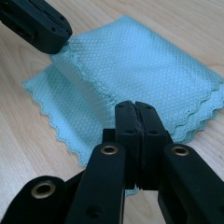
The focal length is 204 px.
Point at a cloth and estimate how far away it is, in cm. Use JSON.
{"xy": [142, 60], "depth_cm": 17.0}
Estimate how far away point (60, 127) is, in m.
0.158
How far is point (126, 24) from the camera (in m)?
0.189
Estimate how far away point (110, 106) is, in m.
0.110
